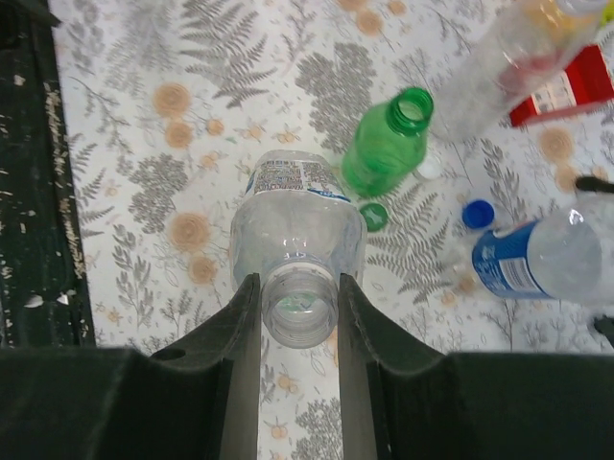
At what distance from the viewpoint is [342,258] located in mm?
155

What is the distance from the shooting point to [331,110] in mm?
412

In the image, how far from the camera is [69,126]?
1.307 ft

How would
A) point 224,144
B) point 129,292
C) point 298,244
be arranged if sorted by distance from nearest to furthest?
point 298,244, point 129,292, point 224,144

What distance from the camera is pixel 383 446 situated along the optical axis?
62 millimetres

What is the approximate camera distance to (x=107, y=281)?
0.378 meters

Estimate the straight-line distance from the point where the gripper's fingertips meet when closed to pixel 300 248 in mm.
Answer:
14

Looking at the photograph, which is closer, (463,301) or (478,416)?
(478,416)

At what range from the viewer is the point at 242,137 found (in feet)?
1.325

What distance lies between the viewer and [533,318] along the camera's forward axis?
39.0cm

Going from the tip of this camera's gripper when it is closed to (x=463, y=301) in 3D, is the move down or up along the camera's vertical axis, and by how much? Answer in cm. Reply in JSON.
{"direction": "down", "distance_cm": 5.1}

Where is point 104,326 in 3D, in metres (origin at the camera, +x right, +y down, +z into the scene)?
(-0.203, 0.092, 0.373)

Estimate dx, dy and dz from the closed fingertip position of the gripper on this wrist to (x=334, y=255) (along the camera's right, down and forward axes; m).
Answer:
(0.012, -0.011, 0.003)

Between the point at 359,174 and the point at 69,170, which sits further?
the point at 69,170

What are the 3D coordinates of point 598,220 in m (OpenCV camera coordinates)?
(0.162, -0.007, 0.208)

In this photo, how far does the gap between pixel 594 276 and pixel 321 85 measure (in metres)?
0.314

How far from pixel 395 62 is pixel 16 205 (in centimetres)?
43.6

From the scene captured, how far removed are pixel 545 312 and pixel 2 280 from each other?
0.559 meters

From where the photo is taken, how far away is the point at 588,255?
0.209 m

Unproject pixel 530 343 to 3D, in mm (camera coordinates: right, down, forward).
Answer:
(231, 113, 387)

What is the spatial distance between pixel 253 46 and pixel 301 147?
0.129 metres

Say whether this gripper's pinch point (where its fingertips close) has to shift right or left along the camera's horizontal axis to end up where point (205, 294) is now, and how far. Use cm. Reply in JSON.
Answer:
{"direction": "left", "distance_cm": 10.1}

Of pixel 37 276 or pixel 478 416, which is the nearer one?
pixel 478 416

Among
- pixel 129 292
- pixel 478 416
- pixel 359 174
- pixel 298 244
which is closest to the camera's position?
pixel 478 416

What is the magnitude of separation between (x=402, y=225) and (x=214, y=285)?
0.204 m

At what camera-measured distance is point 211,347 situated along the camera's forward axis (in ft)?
0.255

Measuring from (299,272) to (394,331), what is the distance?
5.6 centimetres
